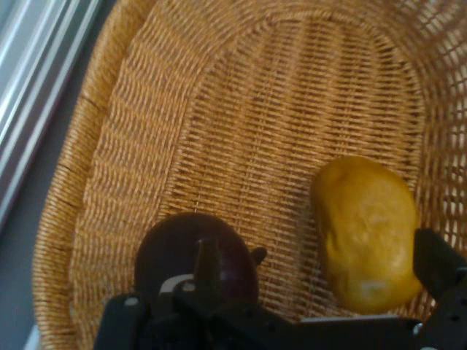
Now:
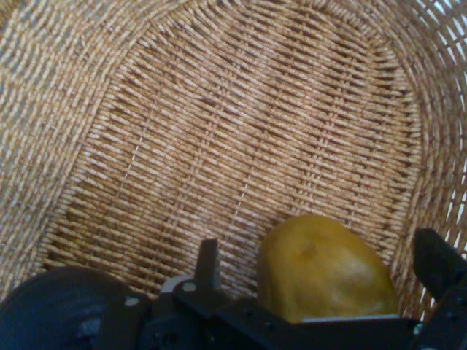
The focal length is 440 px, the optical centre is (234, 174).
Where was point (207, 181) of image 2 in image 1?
[266, 155]
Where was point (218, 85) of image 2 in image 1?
[263, 87]
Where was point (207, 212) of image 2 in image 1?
[270, 176]
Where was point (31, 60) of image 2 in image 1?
[136, 92]
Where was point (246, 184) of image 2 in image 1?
[295, 151]
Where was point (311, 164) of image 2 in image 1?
[341, 128]
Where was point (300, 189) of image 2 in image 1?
[336, 148]
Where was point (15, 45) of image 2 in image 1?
[126, 83]
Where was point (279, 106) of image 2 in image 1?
[310, 92]
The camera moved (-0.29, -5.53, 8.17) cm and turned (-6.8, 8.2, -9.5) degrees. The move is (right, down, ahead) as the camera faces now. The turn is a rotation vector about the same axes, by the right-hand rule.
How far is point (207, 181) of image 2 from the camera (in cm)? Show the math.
In image 1: (266, 155)
Lens distortion: small
With the camera's turn undone = (266, 155) rotated by (6.8, -8.2, 9.5) degrees = (210, 103)
Disparity in y = 103 - 181 = -78 px
Pixels from centre = 103 - 174 = -71 px
Depth = (focal length * move down - pixels from centre * move ahead) / disparity = (440 * (-5.53) - (-71) * 8.17) / (-78) = (-2433.2 - (-580.07)) / (-78) = -1853.13 / (-78) = 23.8 cm
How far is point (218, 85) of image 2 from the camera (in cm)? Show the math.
In image 1: (263, 87)
Lens distortion: small
With the camera's turn undone = (263, 87) rotated by (6.8, -8.2, 9.5) degrees = (219, 32)
Disparity in y = 32 - 85 = -53 px
Pixels from centre = 32 - 174 = -142 px
Depth = (focal length * move down - pixels from centre * move ahead) / disparity = (440 * (-5.53) - (-142) * 8.17) / (-53) = (-2433.2 - (-1160.14)) / (-53) = -1273.06 / (-53) = 24.0 cm
